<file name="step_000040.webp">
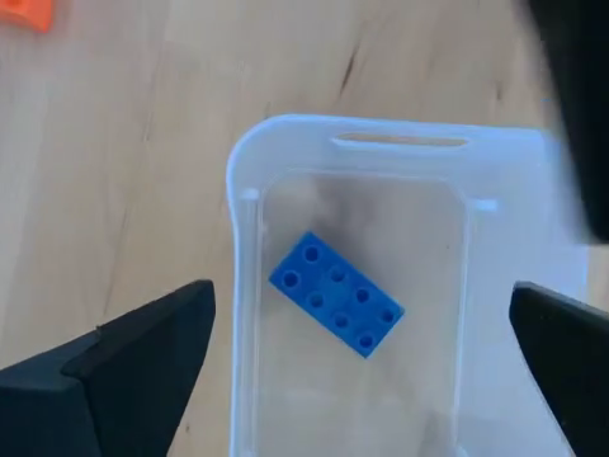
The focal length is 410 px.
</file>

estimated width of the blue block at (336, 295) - 3.1 centimetres
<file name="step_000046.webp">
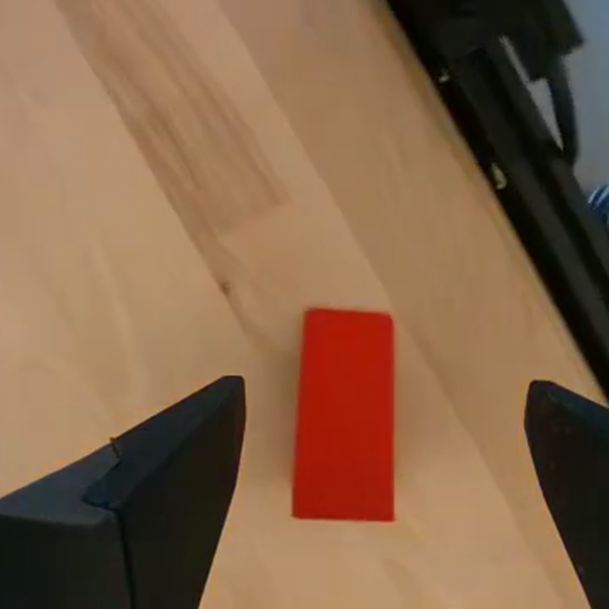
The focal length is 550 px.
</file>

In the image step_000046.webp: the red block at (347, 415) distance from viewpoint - 17.8 centimetres
